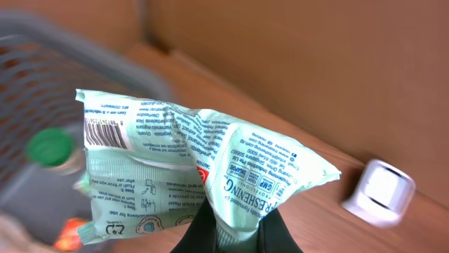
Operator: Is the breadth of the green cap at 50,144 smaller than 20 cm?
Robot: yes
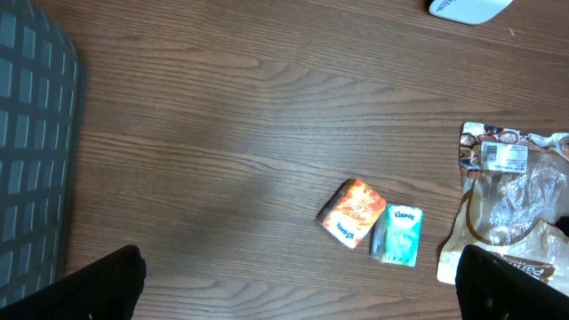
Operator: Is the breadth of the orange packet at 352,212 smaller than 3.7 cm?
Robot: no
